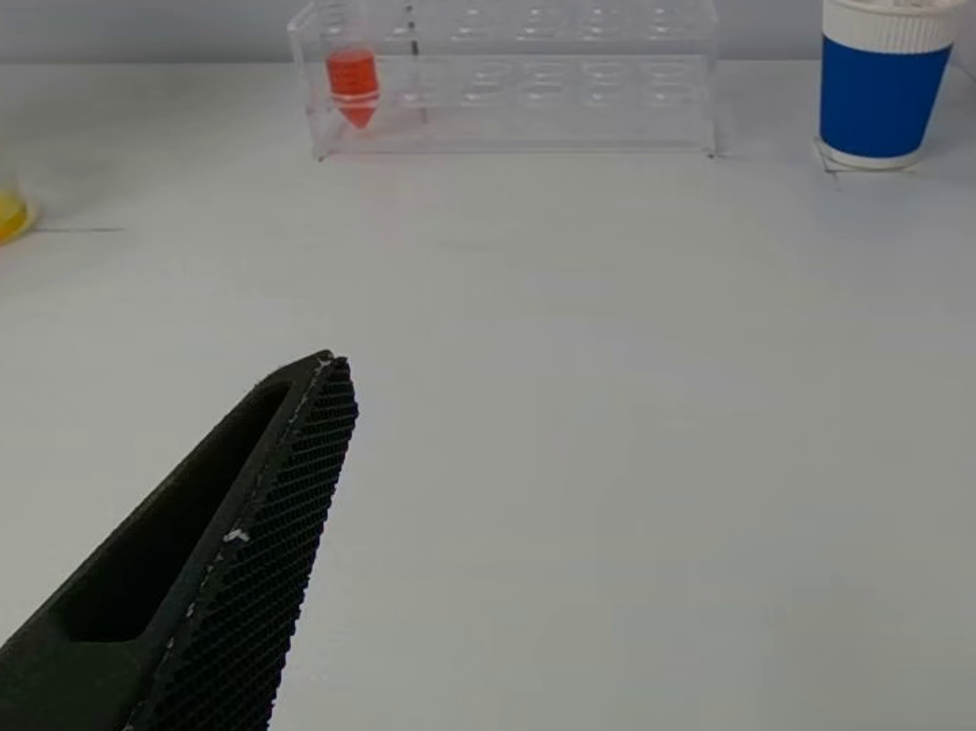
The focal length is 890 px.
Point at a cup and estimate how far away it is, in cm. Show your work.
Pixel: (888, 41)
Endpoints: (891, 168), (896, 6)
Span in the image = √((896 − 891)² + (168 − 6)²) = 162 px
True span ≈ 8.7 cm
Depth = focal length × true span ÷ span in the image = 890 × 8.7 ÷ 162 = 47.8 cm
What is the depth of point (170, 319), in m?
0.39
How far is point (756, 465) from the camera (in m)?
0.31
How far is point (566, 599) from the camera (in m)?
0.27
